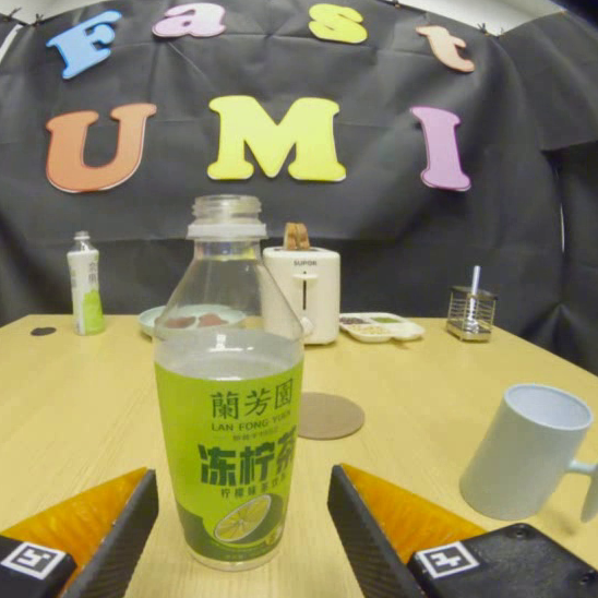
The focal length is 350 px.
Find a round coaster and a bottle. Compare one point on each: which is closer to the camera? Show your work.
Round coaster: pixel (332, 416), depth: about 33.1 cm
Bottle: pixel (230, 331), depth: about 12.0 cm
Depths: 12.0 < 33.1
Answer: bottle
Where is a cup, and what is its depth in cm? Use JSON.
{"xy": [526, 454], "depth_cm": 15.8}
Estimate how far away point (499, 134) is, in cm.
68.0
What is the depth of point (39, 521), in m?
0.086
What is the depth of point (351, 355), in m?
0.526
